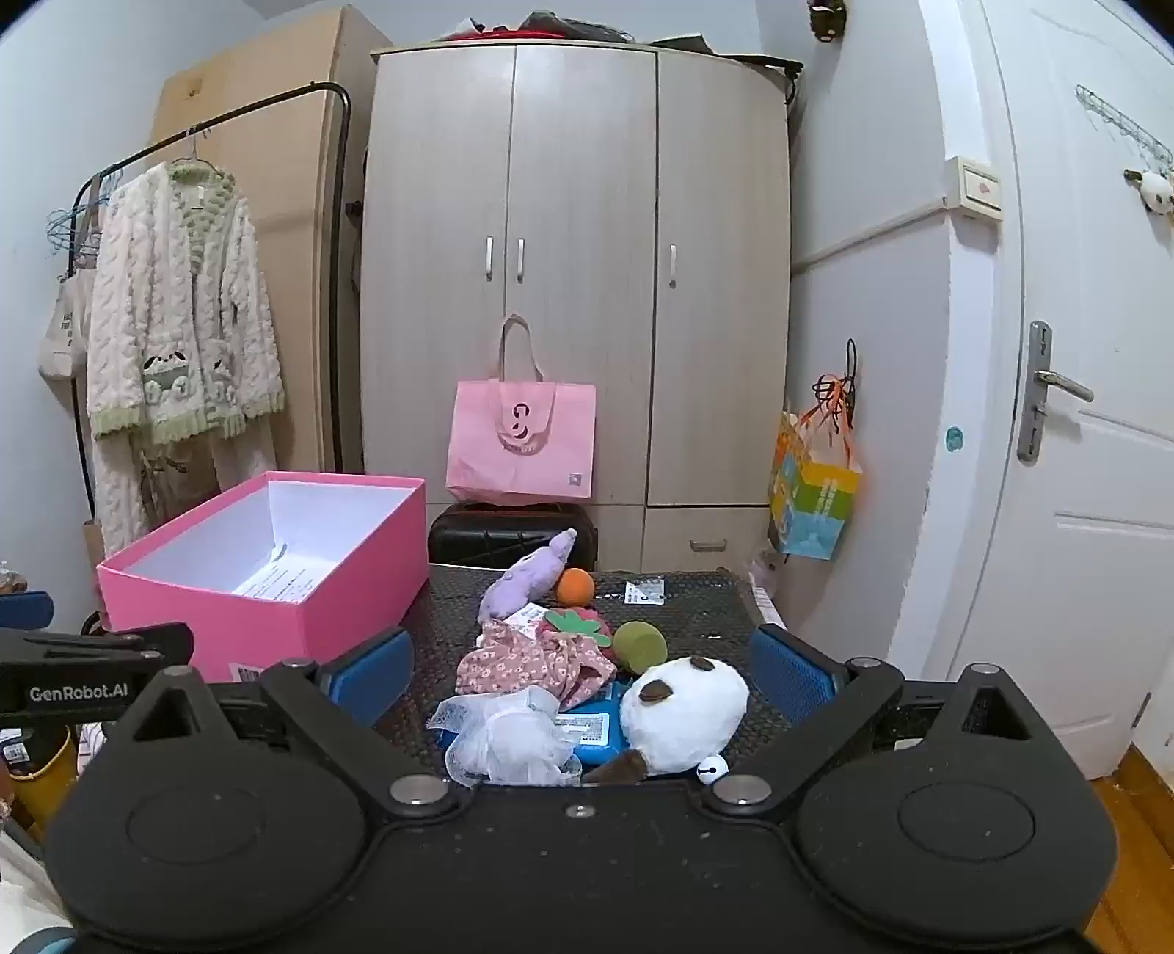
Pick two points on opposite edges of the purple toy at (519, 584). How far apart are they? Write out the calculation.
Physical size: about 10.6 cm
Edges: (479, 613), (571, 549)
Size in the image = sqrt((571 - 479)^2 + (613 - 549)^2) = 112 px
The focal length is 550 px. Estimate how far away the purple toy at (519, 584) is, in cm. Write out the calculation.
Depth = focal length * physical size / size in the image = 550 * 10.6 / 112 = 52.1 cm
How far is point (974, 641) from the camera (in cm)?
75.4
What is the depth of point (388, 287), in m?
1.165
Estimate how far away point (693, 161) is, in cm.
111.0
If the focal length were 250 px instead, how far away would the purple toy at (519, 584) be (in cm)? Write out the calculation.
Depth = focal length * physical size / size in the image = 250 * 10.6 / 112 = 23.7 cm
